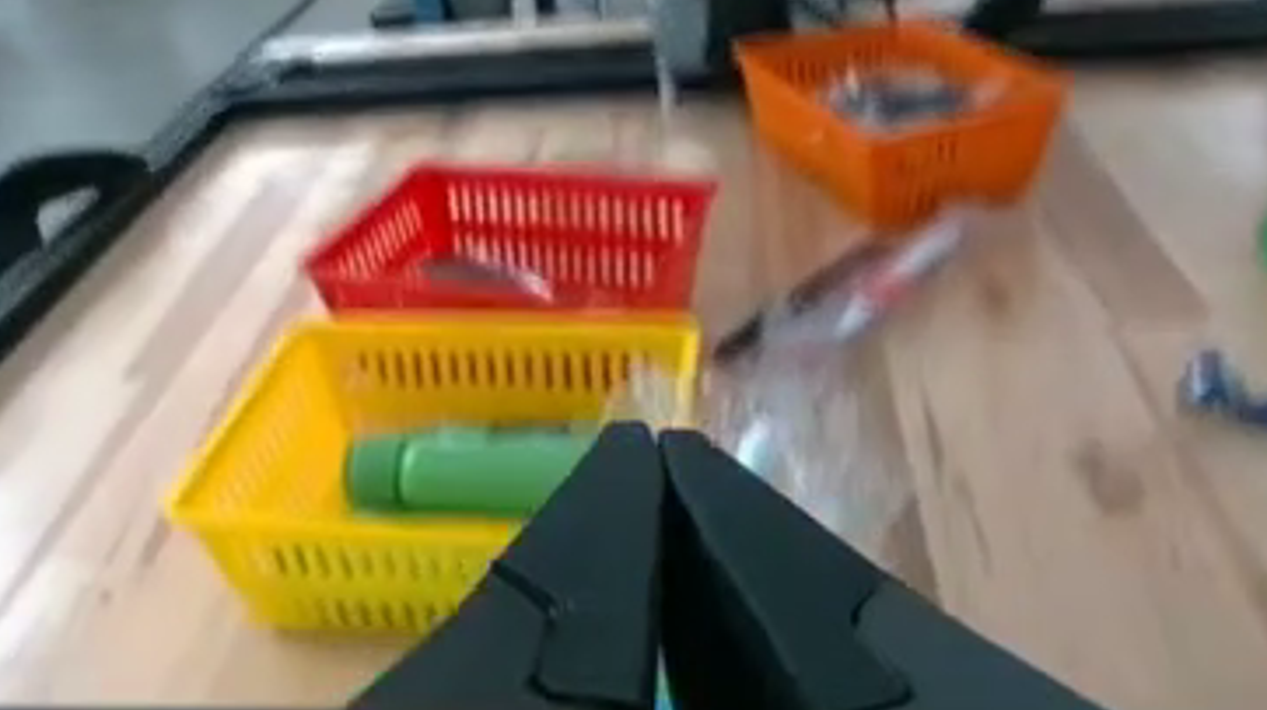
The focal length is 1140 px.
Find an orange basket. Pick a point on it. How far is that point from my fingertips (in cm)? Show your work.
Where the fingertips would meet: at (654, 503), depth ≈ 11.0 cm
Orange basket: at (967, 155), depth ≈ 57.0 cm
Forward = object depth − fingertip depth = 57.0 − 11.0 = 46.0 cm
Right of the fingertips ≈ 20.0 cm
Down from the fingertips ≈ -9.4 cm
Straight-line distance = √(forward² + right² + down²) = √(46.0² + 20.0² + (-9.4)²) = 51.0 cm
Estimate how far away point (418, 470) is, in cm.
37.1
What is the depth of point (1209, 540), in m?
0.370
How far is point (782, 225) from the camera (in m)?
0.599
